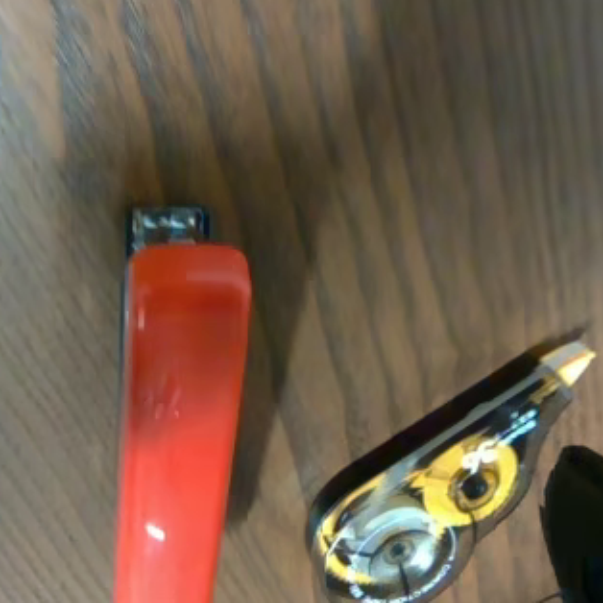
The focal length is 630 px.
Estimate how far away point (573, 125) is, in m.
0.151
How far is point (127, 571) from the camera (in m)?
0.129
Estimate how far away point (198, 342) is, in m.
0.103
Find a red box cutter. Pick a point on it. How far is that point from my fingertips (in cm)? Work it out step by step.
Where the fingertips would meet: at (246, 480), depth ≈ 9.5 cm
Red box cutter: at (191, 285), depth ≈ 10.0 cm
Ahead = object depth − fingertip depth = 10.0 − 9.5 = 0.5 cm
Right of the fingertips ≈ -0.9 cm
Down from the fingertips ≈ -3.0 cm
Total distance = √(ahead² + right² + down²) = √(0.5² + (-0.9)² + (-3.0)²) = 3.2 cm
